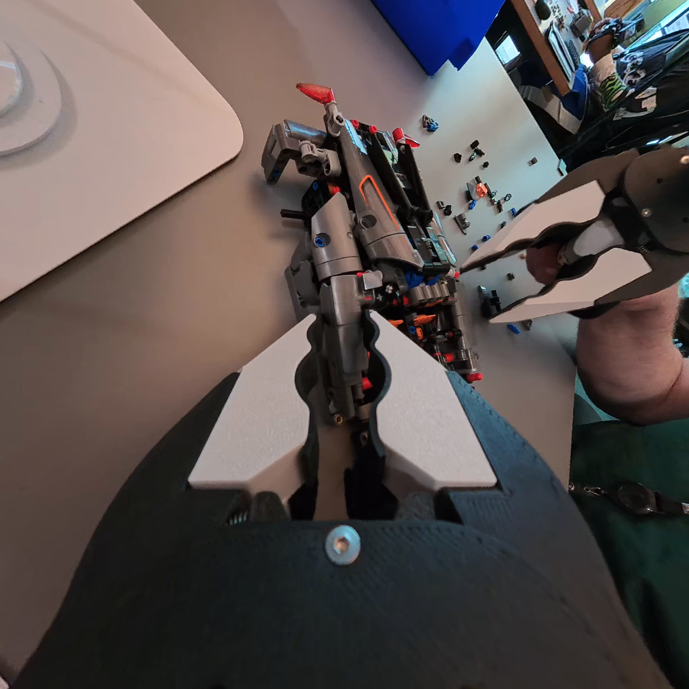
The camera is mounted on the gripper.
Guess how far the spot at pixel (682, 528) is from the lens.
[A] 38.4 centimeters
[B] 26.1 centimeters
[B] 26.1 centimeters
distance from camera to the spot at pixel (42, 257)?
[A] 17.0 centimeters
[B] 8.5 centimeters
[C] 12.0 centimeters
[C] 12.0 centimeters
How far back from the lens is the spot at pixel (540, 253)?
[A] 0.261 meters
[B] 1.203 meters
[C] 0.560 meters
[A] 0.261 meters
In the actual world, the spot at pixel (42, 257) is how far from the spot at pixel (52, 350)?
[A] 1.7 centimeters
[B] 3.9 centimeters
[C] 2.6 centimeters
[B] 3.9 centimeters
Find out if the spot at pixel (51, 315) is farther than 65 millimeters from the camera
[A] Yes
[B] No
[A] Yes
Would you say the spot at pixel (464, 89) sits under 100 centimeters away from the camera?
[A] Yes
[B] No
[A] Yes
